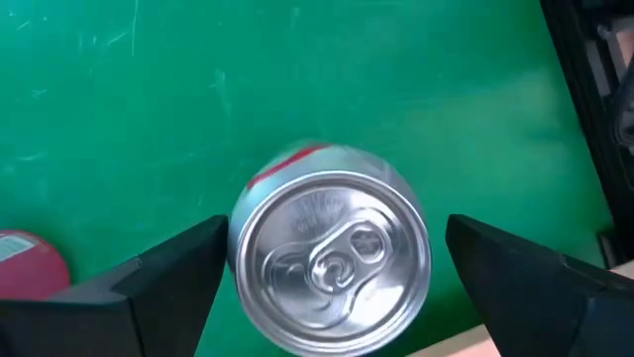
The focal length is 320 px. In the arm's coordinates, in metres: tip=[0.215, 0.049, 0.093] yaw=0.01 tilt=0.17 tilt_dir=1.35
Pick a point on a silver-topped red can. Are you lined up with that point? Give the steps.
Silver-topped red can: pixel (332, 260)
Going straight down, the gripper lands at: (347, 234)
Error right in the picture: about -0.007 m
Error up in the picture: about -0.002 m
Picture right, in the arm's axes = (cos(yaw), sin(yaw)) = (cos(0.01), sin(0.01)) = (1.000, 0.010)
Picture up, in the arm's axes = (-sin(yaw), cos(yaw)) = (-0.010, 1.000)
Move = error right * picture right + error up * picture up = -0.007 * (1.000, 0.010) + (-0.002) * (-0.010, 1.000) = (-0.007, -0.002) m
Goal = tip + move = (0.215, 0.049) + (-0.007, -0.002) = (0.208, 0.047) m
Distance to move = sqrt((-0.007)^2 + (-0.002)^2) = 0.007 m
Lined up (within 0.02 m)? 0.007 < 0.02, so yes
